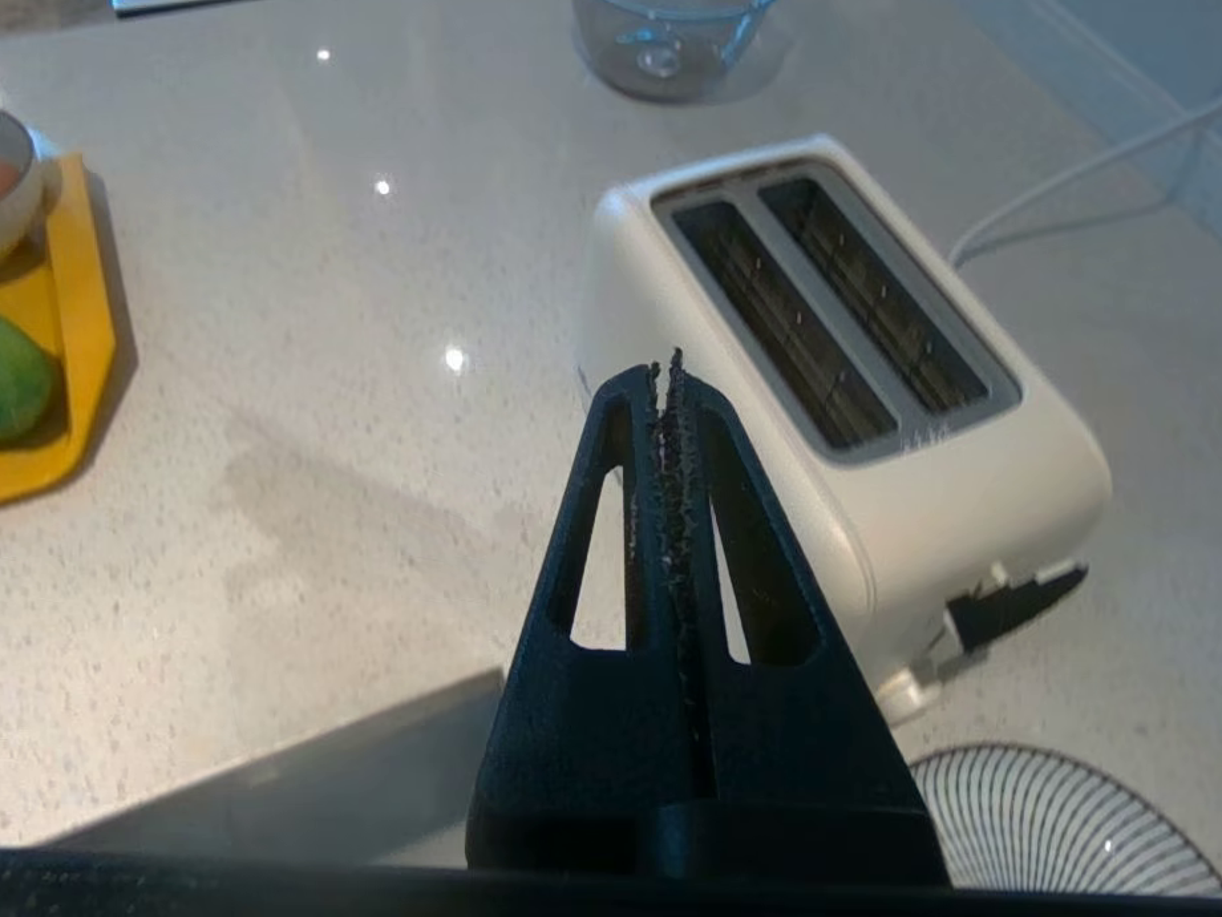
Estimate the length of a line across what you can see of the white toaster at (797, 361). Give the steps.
Real size ~ 22.1 cm
Edge pixels: (638, 181), (1025, 619)
Size in pixels = sqrt((1025 - 638)**2 + (619 - 181)**2) = 584 px
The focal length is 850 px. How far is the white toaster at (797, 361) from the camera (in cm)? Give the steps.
Depth = focal length * real size / size in pixels = 850 * 22.1 / 584 = 32.2 cm
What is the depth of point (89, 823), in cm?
35.5
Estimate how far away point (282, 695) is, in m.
0.388
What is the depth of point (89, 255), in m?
0.482
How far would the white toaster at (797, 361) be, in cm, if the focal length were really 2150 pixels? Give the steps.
Depth = focal length * real size / size in pixels = 2150 * 22.1 / 584 = 81.4 cm
